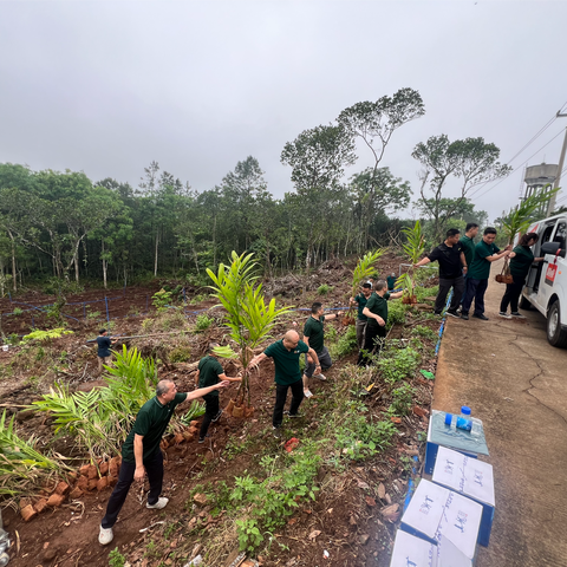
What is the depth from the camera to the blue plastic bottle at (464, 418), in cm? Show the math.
Opposite edges: (466, 406), (463, 430)
Physical size across the line of sight ≈ 16.7 cm
Size in pixels = √((466 − 463)² + (430 − 406)²) = 24 px
Focal length ≈ 280 px
Distance = focal length × physical size / size in pixels = 280 × 16.7 / 24 = 194.8 cm
